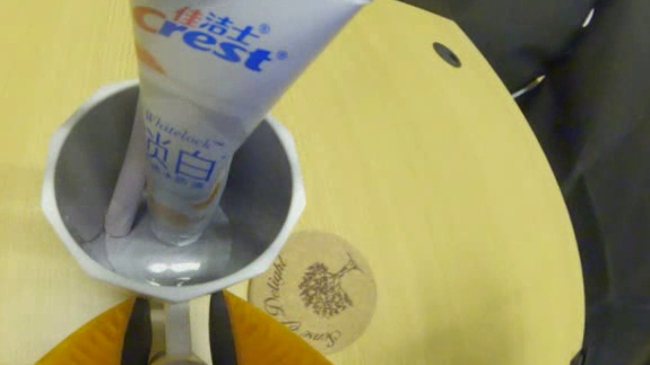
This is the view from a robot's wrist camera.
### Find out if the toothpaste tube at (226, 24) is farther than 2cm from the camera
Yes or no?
yes

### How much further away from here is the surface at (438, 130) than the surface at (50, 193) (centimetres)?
approximately 34.7cm

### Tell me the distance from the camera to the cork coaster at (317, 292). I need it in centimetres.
approximately 25.4cm

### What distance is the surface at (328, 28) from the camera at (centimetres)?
approximately 6.5cm

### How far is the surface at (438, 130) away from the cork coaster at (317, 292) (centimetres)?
approximately 27.4cm

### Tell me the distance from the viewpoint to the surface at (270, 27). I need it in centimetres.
approximately 6.0cm

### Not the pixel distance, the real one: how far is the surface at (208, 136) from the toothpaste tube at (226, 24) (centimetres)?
approximately 3.9cm

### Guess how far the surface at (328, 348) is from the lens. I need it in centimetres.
approximately 23.8cm

